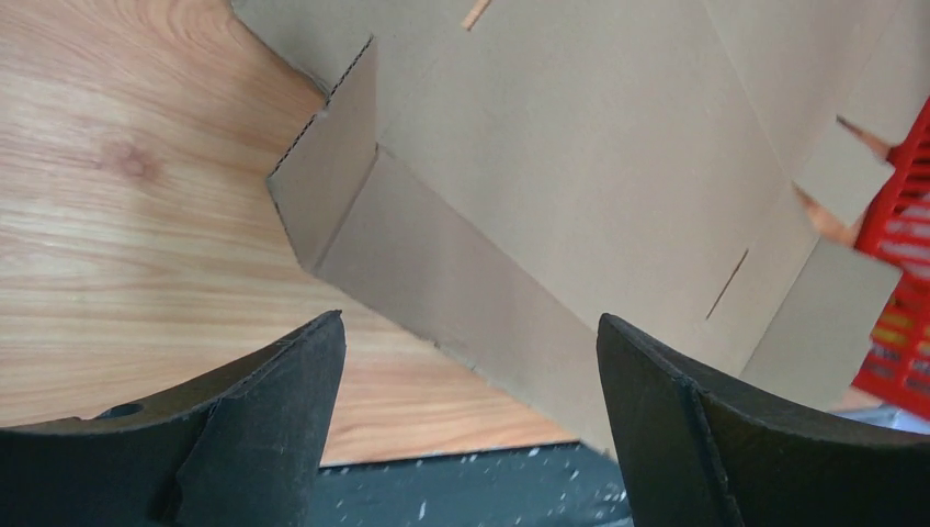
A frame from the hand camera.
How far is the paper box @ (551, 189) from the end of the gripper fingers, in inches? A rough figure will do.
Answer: 4
